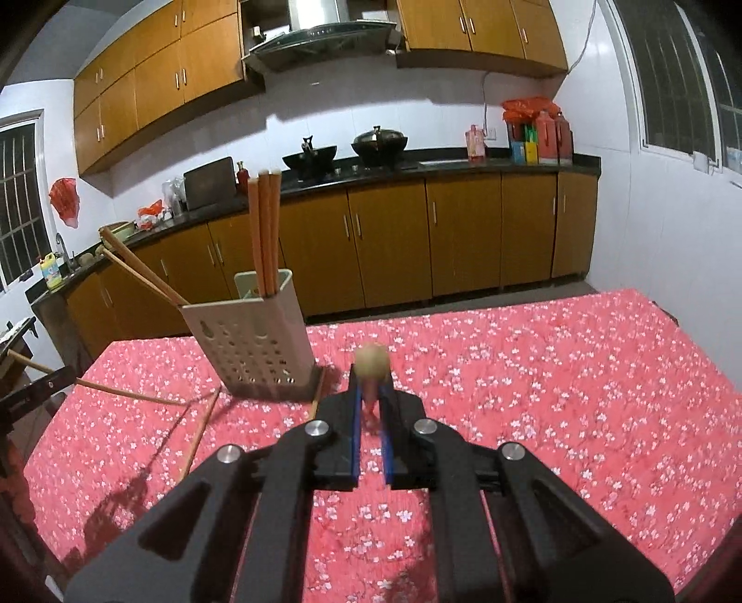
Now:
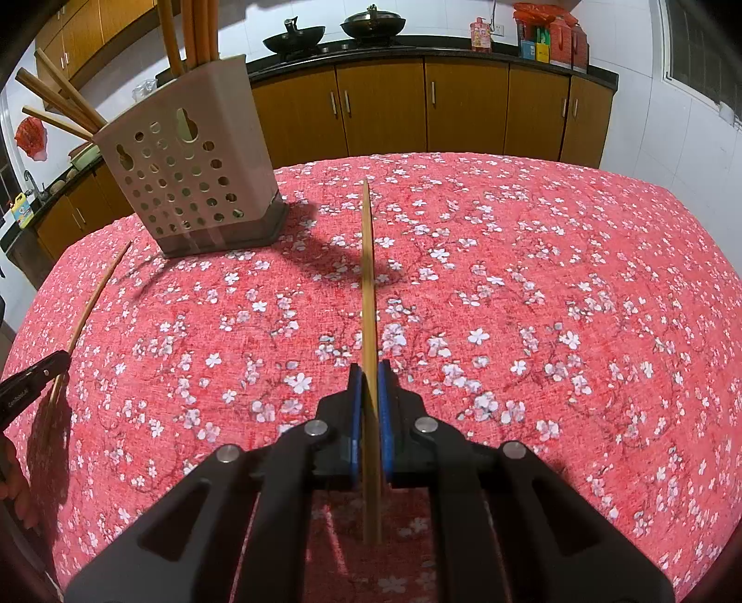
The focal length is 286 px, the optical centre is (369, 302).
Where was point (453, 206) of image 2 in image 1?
[433, 372]
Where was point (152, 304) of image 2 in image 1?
[228, 430]
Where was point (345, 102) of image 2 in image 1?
[356, 225]
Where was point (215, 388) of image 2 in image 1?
hidden
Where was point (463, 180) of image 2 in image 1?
[443, 345]
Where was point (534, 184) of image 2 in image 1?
[498, 338]
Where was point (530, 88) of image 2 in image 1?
[521, 194]
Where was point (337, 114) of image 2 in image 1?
[349, 236]
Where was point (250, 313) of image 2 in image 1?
hidden
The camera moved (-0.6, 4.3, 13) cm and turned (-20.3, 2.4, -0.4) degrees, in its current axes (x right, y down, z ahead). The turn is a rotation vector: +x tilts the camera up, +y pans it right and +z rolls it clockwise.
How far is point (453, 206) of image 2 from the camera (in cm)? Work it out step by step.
Match in image 1: (433, 372)
Lens distortion: too large to triangulate
Depth by eye ≈ 22.0 cm
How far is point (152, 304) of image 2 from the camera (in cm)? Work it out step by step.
Match in image 1: (228, 430)
Lens distortion: too large to triangulate
Depth by eye ≈ 18.2 cm
